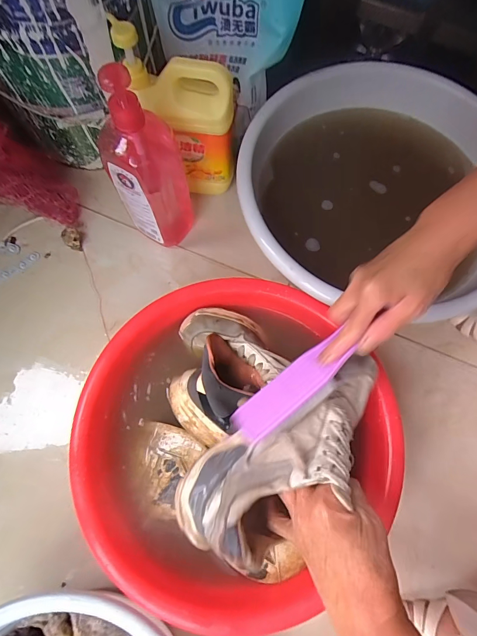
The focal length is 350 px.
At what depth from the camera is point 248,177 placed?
46.1cm

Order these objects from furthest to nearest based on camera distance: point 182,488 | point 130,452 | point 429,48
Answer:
1. point 429,48
2. point 130,452
3. point 182,488

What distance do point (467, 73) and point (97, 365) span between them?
69.6cm

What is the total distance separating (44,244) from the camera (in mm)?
592

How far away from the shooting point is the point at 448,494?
50.7cm

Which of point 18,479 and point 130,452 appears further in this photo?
point 18,479

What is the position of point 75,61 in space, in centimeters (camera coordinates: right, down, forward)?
(-20.9, -33.0, 45.4)

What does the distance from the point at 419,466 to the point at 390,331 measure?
0.310m

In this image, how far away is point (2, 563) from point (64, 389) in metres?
0.229

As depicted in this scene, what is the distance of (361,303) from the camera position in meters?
0.319

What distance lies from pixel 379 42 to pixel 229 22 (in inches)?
10.27

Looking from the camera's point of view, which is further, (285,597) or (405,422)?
(405,422)

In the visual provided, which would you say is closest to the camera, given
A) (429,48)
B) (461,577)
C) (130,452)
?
(130,452)

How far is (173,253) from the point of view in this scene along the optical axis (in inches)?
23.63

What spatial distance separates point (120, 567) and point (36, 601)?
0.085 m

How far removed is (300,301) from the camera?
1.473ft

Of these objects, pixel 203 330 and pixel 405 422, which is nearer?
pixel 203 330

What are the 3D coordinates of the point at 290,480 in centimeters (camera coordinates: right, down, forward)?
(4.4, 13.7, 29.8)

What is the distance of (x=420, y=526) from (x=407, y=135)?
0.581 metres

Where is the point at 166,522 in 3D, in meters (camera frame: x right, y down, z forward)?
(-0.083, 0.236, 0.408)

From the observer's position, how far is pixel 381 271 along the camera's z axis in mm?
311

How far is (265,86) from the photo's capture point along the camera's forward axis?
20.56 inches

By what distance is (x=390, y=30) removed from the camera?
1.784ft
